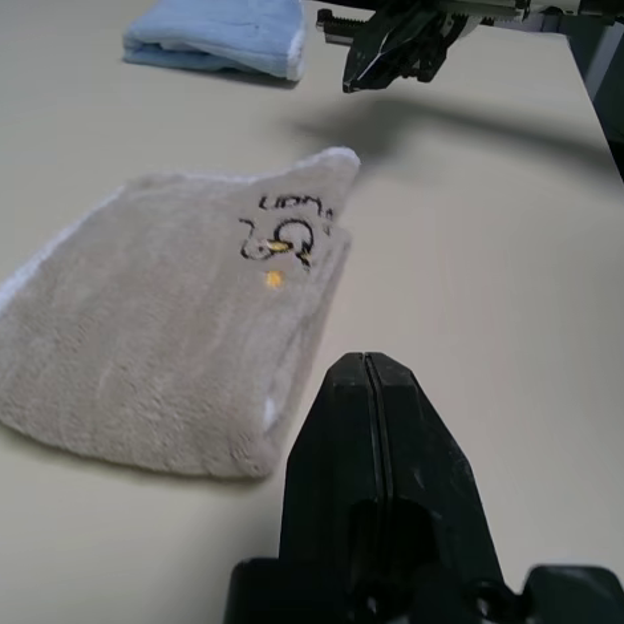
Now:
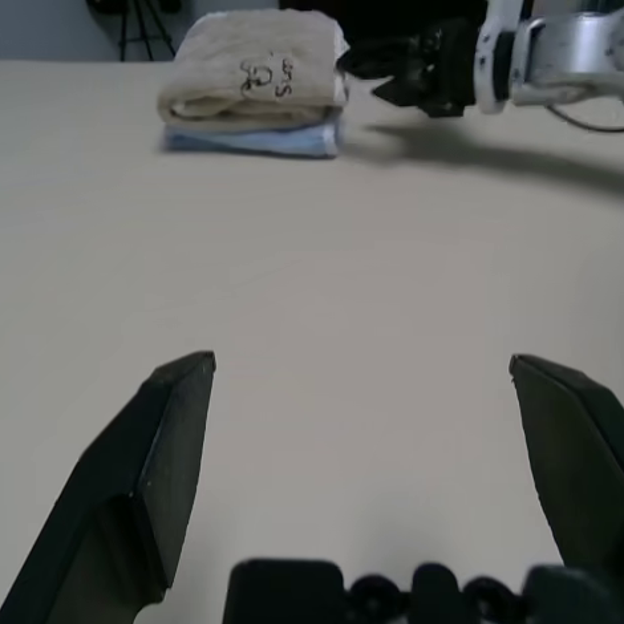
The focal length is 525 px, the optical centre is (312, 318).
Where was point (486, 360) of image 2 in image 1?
[442, 302]
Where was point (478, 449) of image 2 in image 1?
[430, 384]
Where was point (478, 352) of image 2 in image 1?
[435, 294]
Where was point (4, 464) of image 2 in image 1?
out of view
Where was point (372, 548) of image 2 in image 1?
hidden
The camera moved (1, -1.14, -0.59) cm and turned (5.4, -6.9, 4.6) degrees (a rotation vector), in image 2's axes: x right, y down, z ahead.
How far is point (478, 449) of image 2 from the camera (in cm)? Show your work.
Match in image 1: (430, 384)
Lens distortion: small
Corrected for the turn = (430, 384) rotated by (-5.4, 6.9, -4.6) degrees = (508, 425)
Shift in x = 508 - 478 = 30 px
Pixels from centre = 508 - 312 = 196 px
Depth = (focal length * move right - pixels from centre * move ahead) / shift = (525 * 1 - 196 * (-0.59)) / 30 = (525 - (-115.64)) / 30 = 640.64 / 30 = 21.4 cm
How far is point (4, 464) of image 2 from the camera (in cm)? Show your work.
Match in image 1: out of view, so can't triangulate
Depth by eye: about 22.5 cm
